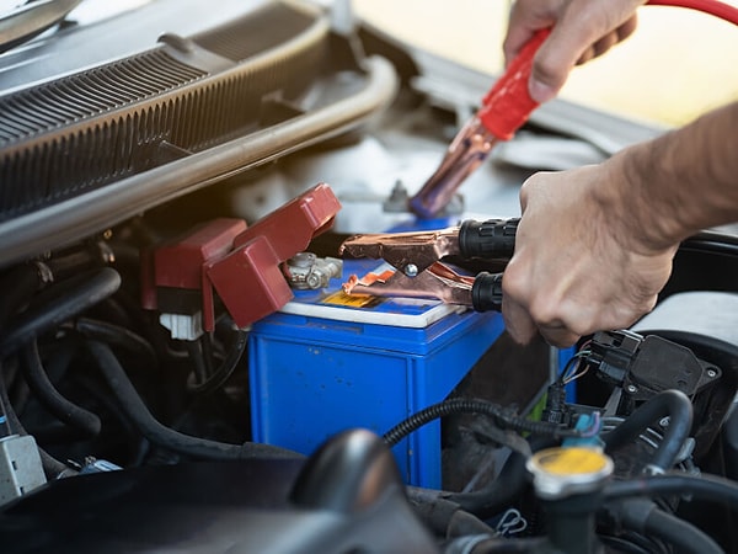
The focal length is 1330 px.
> Who is nearer to the camera, the black rubber hose located at (167,432) or the red jumper cable clamp located at (482,131)? Tell me briefly.
The black rubber hose, I think.
> Please estimate the real-world length of the red jumper cable clamp located at (482,131), taking its longest visible dimension. Tell me briefly.
Looks like 8.0 inches.
> Guess how far the car battery located at (362,369) is from the lens. Tell me briefly.
Its depth is about 38.2 inches.
